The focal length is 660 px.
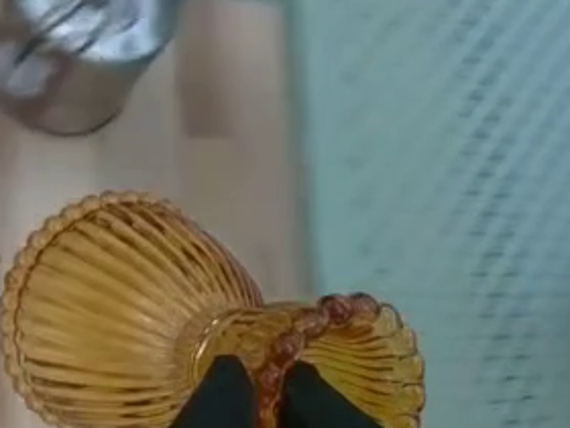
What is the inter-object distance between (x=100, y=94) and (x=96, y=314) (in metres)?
0.18

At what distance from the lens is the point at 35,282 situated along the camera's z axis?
15.0 centimetres

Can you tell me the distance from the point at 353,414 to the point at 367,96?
0.19m

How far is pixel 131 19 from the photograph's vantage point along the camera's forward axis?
0.29 metres

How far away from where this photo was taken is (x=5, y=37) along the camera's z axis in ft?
0.86

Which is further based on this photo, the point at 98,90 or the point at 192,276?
the point at 98,90

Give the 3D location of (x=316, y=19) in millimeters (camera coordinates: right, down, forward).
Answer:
(10, -71, 253)

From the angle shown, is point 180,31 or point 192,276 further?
point 180,31

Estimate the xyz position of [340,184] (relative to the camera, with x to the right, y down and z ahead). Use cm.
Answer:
(1.9, -1.0, 24.0)

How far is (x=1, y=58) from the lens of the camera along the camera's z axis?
0.890 ft

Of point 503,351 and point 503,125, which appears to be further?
point 503,125

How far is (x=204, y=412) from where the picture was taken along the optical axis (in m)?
0.08

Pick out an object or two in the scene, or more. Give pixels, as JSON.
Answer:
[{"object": "amber glass holder", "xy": [157, 323]}]

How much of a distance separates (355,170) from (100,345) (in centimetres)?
13.1

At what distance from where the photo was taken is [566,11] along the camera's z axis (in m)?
0.33

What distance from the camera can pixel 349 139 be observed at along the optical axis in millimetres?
247

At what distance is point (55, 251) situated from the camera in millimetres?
152
